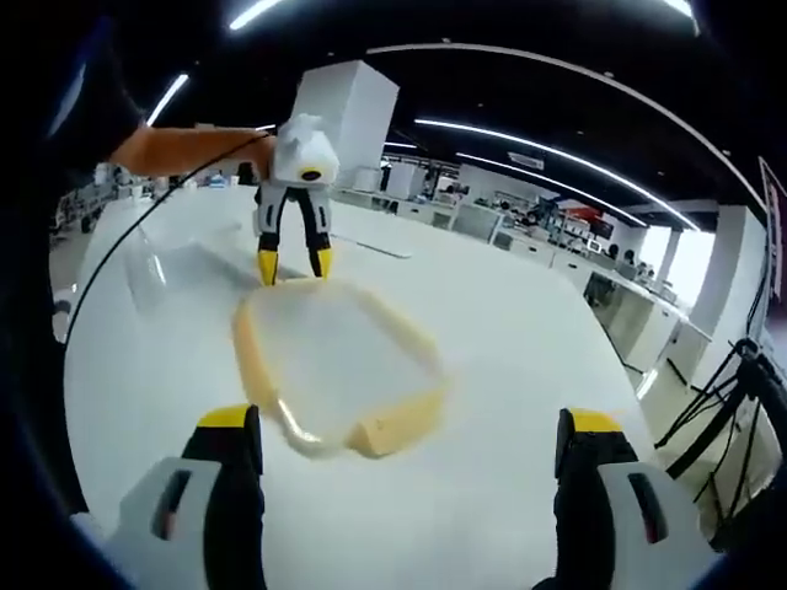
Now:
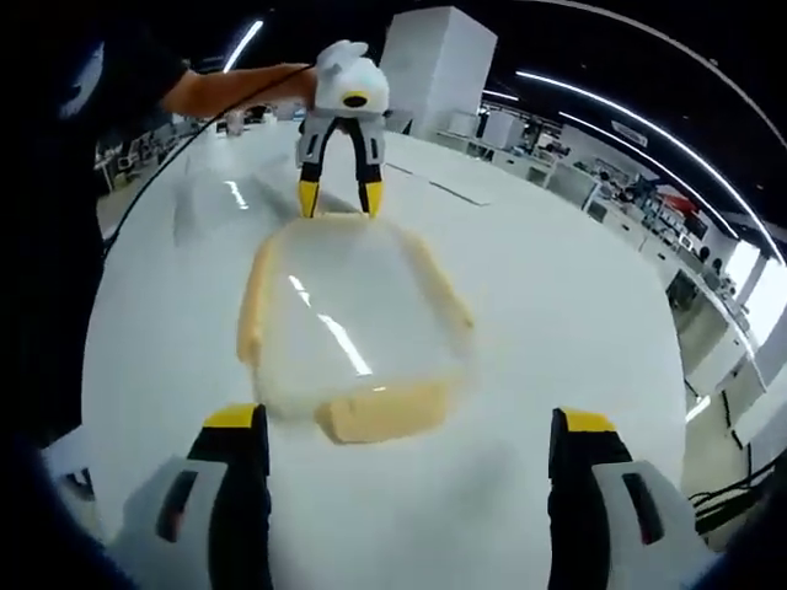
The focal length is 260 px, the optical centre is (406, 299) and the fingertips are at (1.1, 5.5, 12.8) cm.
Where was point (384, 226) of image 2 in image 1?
[337, 286]
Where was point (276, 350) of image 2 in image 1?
[293, 397]
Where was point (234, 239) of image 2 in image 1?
[202, 309]
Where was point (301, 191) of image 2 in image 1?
[262, 260]
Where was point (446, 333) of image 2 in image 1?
[420, 363]
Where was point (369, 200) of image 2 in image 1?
[321, 265]
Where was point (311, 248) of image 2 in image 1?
[284, 312]
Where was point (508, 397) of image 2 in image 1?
[484, 397]
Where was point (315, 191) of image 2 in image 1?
[275, 259]
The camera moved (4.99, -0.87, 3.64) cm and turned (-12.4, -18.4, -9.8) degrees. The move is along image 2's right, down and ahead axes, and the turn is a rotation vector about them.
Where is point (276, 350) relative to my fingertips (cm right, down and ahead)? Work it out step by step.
Match in image 1: (293, 397)
Lens distortion: noticeable, but triangulation still works here
Without the rotation = (293, 397) rotated by (12.4, 18.4, 9.8) degrees = (377, 320)
Shift in x = 377 − 276 = 101 px
Pixels from centre = 377 − 406 = -29 px
Depth = (focal length × move right − pixels from centre × move ahead) ÷ shift = (260 × 4.99 − (-29) × 3.64) ÷ 101 = (1297.4 − (-105.56)) ÷ 101 = 1402.96 ÷ 101 = 13.9 cm
Right of the camera ≈ -7.7 cm
Down from the camera ≈ 3.1 cm
From the fingertips = (right, down, depth) − fingertips = (-7.7, 3.1, 13.9) − (1.1, 5.5, 12.8) = (-8.8, -2.4, 1.1) cm
Between the fingers? no
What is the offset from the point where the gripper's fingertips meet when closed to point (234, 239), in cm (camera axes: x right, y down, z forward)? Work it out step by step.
Match in image 1: (202, 309)
Lens distortion: too large to triangulate
Depth ≈ 21.9 cm
Right of the camera ≈ -17.7 cm
Down from the camera ≈ -6.2 cm
From the fingertips = (right, down, depth) − fingertips = (-17.7, -6.2, 21.9) − (1.1, 5.5, 12.8) = (-18.8, -11.7, 9.1) cm
Between the fingers? no
